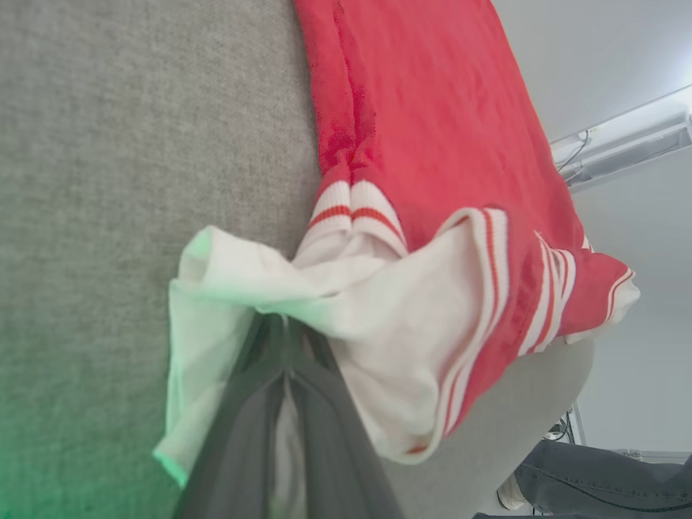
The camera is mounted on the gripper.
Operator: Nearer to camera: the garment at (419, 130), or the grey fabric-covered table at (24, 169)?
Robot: grey fabric-covered table
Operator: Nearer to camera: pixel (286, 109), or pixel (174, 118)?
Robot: pixel (174, 118)
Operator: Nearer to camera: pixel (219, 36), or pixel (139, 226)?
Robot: pixel (139, 226)
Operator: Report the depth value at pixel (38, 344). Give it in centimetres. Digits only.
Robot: 6.8
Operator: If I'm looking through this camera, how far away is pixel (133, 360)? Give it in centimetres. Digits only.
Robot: 8.1
